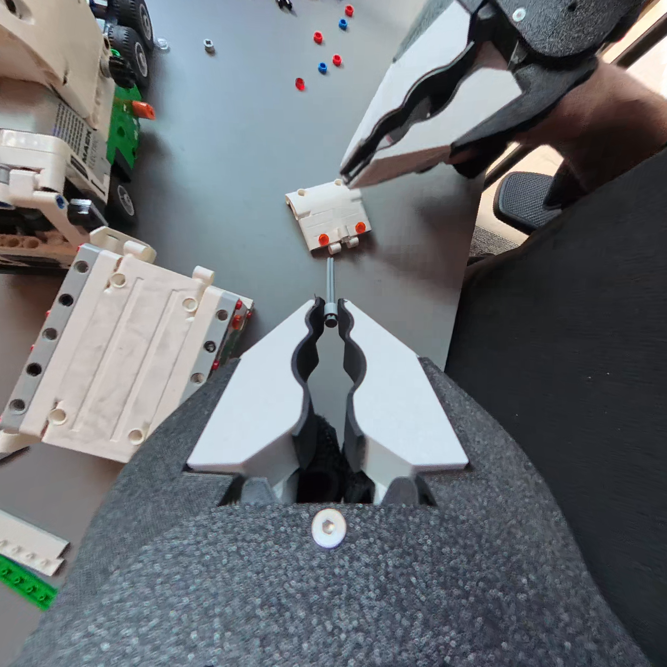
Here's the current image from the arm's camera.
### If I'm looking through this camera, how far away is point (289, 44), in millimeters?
244 mm from the camera.

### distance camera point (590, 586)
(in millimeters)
It's roughly 46 mm from the lens.

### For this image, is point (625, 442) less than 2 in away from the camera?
No.

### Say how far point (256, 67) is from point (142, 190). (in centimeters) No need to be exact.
14 cm

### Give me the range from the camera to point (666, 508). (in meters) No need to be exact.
0.11 m from the camera.

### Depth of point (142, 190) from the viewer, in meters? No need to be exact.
0.20 m.

